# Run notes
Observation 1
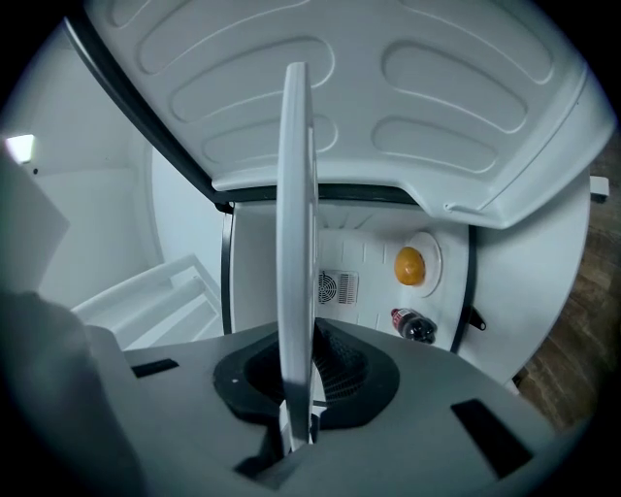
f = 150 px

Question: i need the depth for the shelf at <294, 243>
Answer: Looks like 0.057m.

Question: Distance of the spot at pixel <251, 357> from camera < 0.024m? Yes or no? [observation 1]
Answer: No.

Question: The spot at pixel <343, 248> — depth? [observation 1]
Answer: Depth: 0.335m.

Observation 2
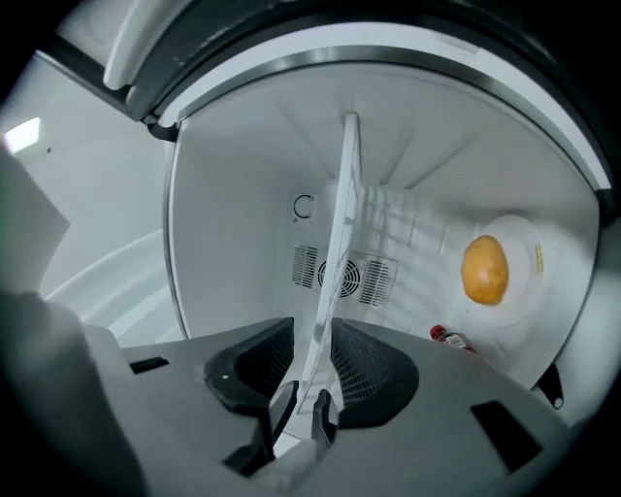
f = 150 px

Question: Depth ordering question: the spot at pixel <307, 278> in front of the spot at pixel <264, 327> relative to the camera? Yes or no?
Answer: No.

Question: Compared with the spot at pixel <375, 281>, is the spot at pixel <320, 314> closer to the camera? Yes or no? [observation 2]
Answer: Yes.

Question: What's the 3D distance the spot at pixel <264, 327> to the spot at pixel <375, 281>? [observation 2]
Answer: 0.232m or so.

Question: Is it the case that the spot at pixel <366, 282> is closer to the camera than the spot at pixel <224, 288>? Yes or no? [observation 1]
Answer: No.

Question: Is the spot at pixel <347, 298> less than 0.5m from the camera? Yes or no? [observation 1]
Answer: Yes.

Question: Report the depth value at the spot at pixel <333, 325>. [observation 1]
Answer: Estimated at 0.087m.

